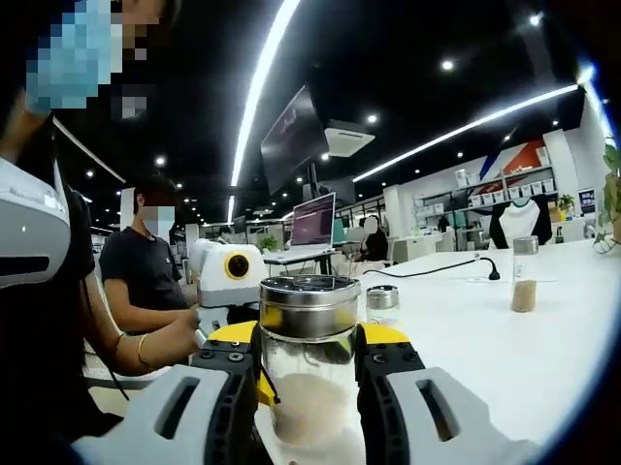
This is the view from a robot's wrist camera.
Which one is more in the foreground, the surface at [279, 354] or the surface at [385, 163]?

the surface at [279, 354]

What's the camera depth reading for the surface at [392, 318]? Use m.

0.2 meters

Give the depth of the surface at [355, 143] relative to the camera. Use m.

3.3 meters

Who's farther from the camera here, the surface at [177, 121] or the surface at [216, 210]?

the surface at [216, 210]

